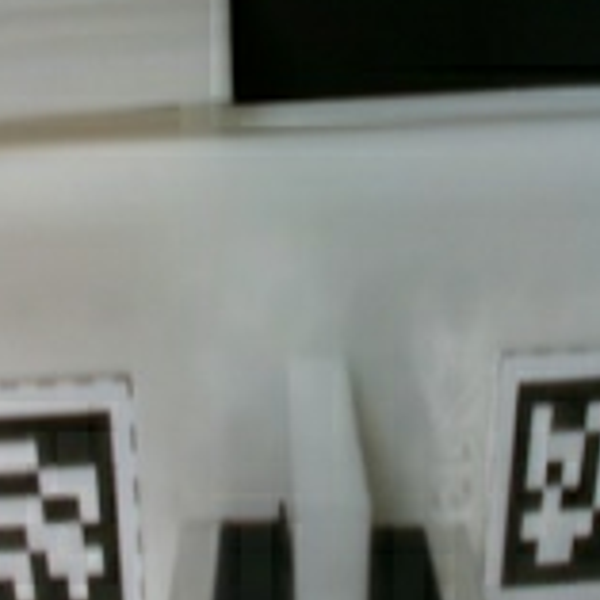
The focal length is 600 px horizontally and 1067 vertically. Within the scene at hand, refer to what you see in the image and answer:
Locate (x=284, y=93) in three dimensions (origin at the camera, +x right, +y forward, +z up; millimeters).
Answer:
(-3, 128, 25)

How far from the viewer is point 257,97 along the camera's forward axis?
128 millimetres

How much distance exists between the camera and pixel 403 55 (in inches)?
5.10

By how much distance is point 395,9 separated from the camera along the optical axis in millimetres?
127

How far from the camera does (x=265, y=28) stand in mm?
125

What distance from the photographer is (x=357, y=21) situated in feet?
0.415

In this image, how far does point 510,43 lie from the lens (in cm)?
13.2

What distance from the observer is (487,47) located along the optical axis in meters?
0.131

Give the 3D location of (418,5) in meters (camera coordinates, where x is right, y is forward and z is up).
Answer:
(0.025, 0.127, 0.035)

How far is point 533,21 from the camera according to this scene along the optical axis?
0.131 meters

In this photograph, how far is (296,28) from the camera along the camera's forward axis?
0.411 ft
